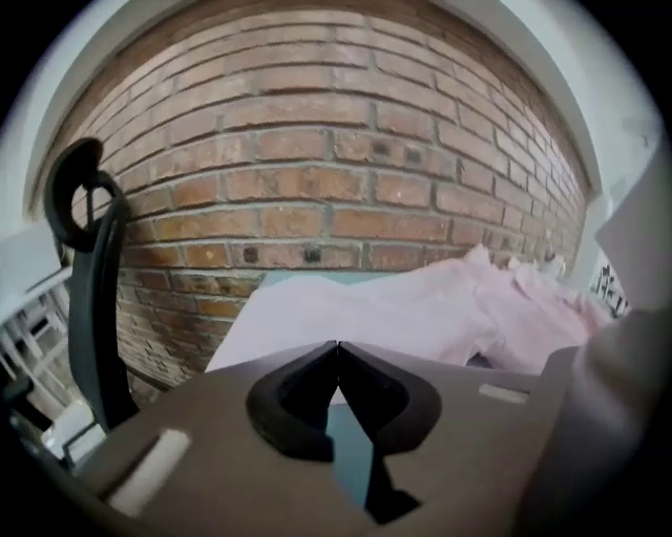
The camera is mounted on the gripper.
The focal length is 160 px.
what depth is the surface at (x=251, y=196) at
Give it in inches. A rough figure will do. 9 in
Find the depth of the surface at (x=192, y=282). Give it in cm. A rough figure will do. 26 cm
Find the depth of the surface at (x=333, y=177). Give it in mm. 225 mm
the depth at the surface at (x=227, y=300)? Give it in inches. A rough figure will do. 11 in
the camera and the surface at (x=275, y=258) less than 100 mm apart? no
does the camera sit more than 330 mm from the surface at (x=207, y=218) no
